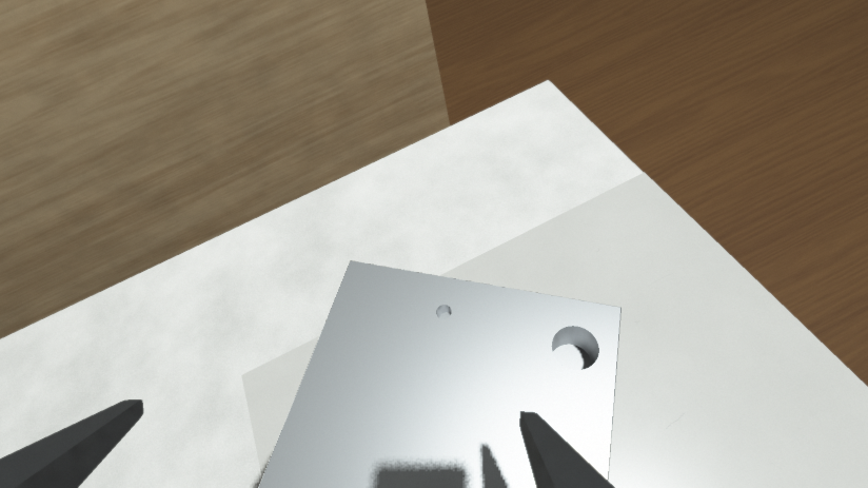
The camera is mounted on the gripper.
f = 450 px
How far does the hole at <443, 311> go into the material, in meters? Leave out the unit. 0.01
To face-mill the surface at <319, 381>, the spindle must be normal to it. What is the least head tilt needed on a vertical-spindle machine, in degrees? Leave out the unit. 0
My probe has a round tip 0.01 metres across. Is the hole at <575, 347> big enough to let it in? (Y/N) Y
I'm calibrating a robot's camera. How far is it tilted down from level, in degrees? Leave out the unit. 57
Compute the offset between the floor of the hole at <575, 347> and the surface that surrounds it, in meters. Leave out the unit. 0.03
